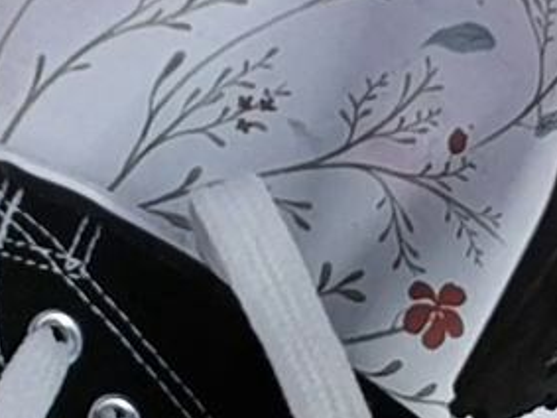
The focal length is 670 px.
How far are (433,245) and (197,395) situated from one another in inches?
3.11

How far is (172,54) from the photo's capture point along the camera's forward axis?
15.9cm

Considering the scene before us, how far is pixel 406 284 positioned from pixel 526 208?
46 millimetres

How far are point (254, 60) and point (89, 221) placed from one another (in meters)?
0.071

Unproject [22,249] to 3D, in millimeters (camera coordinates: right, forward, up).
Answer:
(-41, 103, -6)

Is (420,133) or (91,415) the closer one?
(91,415)

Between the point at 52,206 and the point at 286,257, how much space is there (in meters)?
0.044

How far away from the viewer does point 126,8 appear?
16.0 centimetres

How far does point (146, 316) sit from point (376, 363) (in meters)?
0.063

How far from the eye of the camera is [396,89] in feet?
0.578

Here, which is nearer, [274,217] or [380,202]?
[274,217]

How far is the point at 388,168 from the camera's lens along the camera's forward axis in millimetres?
168

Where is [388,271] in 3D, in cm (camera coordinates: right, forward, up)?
(2.6, 15.9, -1.5)

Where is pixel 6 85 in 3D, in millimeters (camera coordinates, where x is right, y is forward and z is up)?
(-62, 145, 29)

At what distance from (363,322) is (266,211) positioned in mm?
67

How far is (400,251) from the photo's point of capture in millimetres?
162

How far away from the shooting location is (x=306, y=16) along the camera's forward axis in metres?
0.175

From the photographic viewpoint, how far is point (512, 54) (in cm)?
19.4

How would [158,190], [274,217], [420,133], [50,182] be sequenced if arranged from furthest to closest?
[420,133] → [158,190] → [50,182] → [274,217]

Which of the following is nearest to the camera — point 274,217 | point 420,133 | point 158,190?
point 274,217

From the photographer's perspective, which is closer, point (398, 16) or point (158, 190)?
point (158, 190)

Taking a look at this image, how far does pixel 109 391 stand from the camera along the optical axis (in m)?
0.104

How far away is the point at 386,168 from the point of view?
168 millimetres
